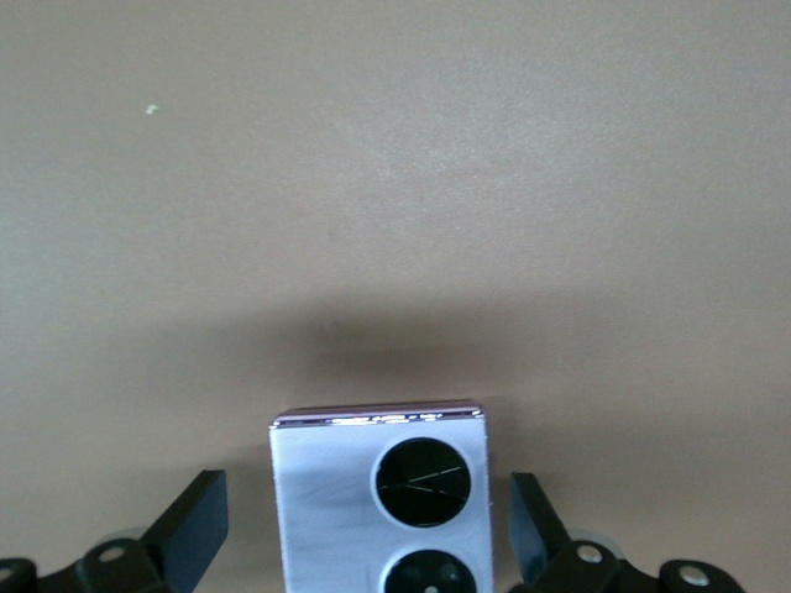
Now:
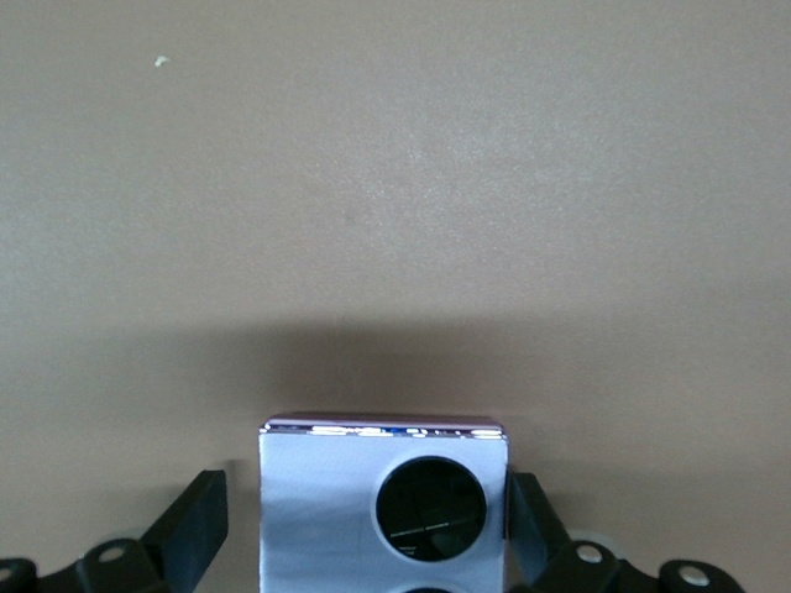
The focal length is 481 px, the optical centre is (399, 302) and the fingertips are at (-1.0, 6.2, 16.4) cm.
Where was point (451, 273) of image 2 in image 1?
[427, 275]
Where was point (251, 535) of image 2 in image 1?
[270, 508]
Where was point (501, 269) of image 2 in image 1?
[471, 268]
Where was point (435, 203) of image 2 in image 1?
[406, 214]
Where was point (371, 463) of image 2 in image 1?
[368, 447]
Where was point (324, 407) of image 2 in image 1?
[324, 401]
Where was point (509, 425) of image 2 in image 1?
[490, 404]
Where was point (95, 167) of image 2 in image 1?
[99, 206]
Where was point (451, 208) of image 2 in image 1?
[421, 217]
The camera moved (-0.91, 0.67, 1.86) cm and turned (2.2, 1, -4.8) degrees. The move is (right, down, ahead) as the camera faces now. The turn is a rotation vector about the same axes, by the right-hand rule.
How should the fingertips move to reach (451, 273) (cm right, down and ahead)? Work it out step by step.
Same point in image 1: (427, 275)
Lens distortion: small
Without the rotation = (427, 275) rotated by (-2.2, -1, 4.8) degrees = (420, 296)
Disparity in x = 420 - 451 = -31 px
Pixels from centre = 420 - 399 = 21 px
Depth = (focal length * move right - pixels from centre * move ahead) / disparity = (481 * (-0.91) - 21 * 1.86) / (-31) = (-437.71 - 39.06) / (-31) = -476.77 / (-31) = 15.4 cm
Right of the camera = (x - centre x) * depth / focal length = (451 - 399) * 15.4 / 481 = 1.7 cm
Down from the camera = (y - centre y) * depth / focal length = (273 - 302) * 15.4 / 481 = -0.9 cm
Offset = (right, down, depth) - fingertips = (1.7, -0.9, 15.4) - (-1.0, 6.2, 16.4) = (2.7, -7.1, -1.0) cm
Between the fingers? no
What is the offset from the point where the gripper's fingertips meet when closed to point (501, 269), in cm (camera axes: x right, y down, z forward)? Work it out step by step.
Same point in image 1: (471, 268)
Lens distortion: small
Without the rotation = (471, 268) rotated by (-2.2, -1, 4.8) degrees = (464, 292)
Disparity in x = 464 - 501 = -37 px
Pixels from centre = 464 - 399 = 65 px
Depth = (focal length * move right - pixels from centre * move ahead) / disparity = (481 * (-0.91) - 65 * 1.86) / (-37) = (-437.71 - 120.9) / (-37) = -558.61 / (-37) = 15.1 cm
Right of the camera = (x - centre x) * depth / focal length = (501 - 399) * 15.1 / 481 = 3.2 cm
Down from the camera = (y - centre y) * depth / focal length = (269 - 302) * 15.1 / 481 = -1.0 cm
Offset = (right, down, depth) - fingertips = (3.2, -1.0, 15.1) - (-1.0, 6.2, 16.4) = (4.2, -7.2, -1.3) cm
Between the fingers? no
